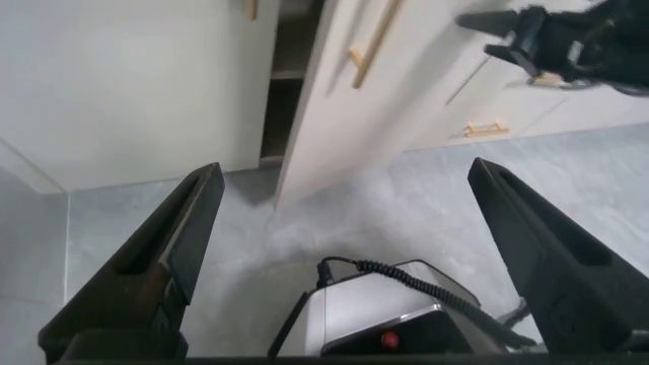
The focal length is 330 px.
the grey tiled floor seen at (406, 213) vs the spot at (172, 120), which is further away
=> The grey tiled floor seen at (406, 213) is further away.
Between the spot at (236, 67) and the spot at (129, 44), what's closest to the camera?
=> The nearer one is the spot at (129, 44).
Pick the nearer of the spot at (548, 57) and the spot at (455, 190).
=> It's the spot at (548, 57).
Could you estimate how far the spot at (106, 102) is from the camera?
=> 47.6 centimetres, roughly.
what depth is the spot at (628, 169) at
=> Close to 134.8 centimetres.
